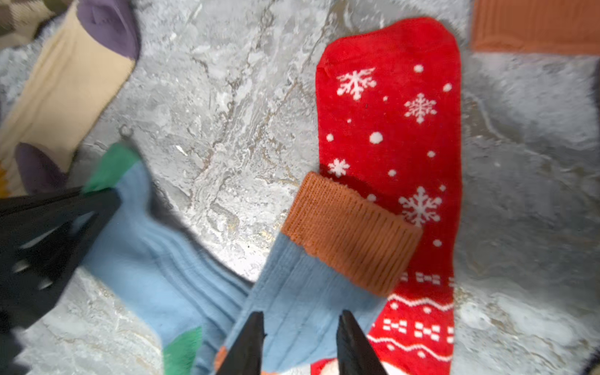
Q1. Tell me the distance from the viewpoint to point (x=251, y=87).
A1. 17.2 cm

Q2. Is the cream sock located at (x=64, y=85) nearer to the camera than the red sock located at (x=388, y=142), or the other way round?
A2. the red sock

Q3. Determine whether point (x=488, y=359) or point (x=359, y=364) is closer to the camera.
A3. point (x=359, y=364)

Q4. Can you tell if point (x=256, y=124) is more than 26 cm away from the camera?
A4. no

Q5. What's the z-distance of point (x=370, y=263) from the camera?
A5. 13.5 cm

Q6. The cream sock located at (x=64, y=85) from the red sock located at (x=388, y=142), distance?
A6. 26.4 cm

